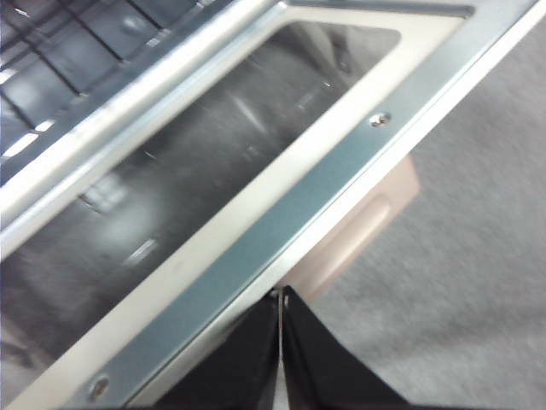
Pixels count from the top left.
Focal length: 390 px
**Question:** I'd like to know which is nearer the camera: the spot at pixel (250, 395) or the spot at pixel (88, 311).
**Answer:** The spot at pixel (250, 395)

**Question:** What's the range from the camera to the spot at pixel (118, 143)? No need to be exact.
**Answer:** About 247 millimeters

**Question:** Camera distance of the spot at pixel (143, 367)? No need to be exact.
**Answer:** About 111 millimeters

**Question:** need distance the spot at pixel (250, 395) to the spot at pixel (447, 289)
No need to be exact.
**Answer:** About 191 millimeters

